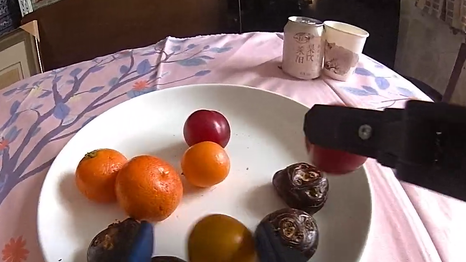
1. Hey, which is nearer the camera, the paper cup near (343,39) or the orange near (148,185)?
The orange.
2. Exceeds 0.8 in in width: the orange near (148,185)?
Yes.
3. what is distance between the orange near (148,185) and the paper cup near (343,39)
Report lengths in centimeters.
34 cm.
